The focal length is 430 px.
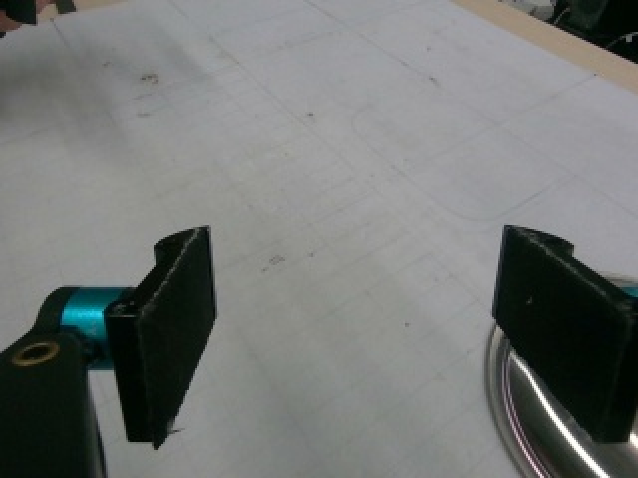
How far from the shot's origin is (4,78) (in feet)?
1.263

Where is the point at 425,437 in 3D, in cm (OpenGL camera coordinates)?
(4.8, -9.0, -19.7)

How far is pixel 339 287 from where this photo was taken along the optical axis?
247mm

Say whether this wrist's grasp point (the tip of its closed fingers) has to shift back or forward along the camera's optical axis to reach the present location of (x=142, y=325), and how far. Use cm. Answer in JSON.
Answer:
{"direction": "back", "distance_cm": 4.6}

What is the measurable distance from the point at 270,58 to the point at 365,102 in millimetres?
111

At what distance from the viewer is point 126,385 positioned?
0.220 feet

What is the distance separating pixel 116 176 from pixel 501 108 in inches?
11.96

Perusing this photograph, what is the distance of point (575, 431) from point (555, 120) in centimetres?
24.7

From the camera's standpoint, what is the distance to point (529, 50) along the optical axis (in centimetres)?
41.3

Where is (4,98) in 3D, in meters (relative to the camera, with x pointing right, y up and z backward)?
(-0.271, 0.122, -0.366)

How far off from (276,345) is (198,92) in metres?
0.247

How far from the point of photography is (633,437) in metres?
0.188

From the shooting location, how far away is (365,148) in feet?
1.063

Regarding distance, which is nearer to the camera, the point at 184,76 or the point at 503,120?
the point at 503,120

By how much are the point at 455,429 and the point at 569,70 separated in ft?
1.135

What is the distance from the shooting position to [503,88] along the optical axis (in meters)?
0.373

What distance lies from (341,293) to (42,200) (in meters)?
0.215

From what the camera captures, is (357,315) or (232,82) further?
(232,82)

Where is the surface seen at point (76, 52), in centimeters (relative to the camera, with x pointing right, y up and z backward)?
(-23.6, 18.1, -41.3)

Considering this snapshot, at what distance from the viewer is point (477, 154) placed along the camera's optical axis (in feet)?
1.047

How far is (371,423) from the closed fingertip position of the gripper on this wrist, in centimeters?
12.0

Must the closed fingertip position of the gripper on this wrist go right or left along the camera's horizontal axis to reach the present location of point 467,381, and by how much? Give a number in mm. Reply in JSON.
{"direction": "right", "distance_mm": 66}

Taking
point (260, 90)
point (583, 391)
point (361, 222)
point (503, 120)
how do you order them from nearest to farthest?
point (583, 391) → point (361, 222) → point (503, 120) → point (260, 90)

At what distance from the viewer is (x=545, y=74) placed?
386mm

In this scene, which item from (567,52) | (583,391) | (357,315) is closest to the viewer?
(583,391)

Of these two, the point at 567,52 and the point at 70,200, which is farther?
the point at 567,52

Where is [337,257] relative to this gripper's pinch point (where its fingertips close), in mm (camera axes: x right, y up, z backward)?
(5, -5, -148)
